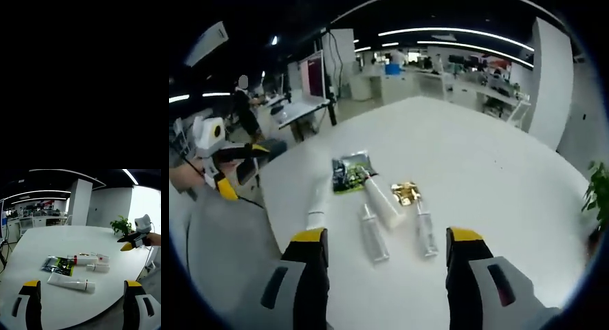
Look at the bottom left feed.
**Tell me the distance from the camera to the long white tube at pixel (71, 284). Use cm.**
24.2 cm

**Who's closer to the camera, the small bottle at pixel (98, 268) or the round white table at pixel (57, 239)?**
the small bottle

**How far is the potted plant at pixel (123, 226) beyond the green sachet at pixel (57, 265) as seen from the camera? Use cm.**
53.2 cm

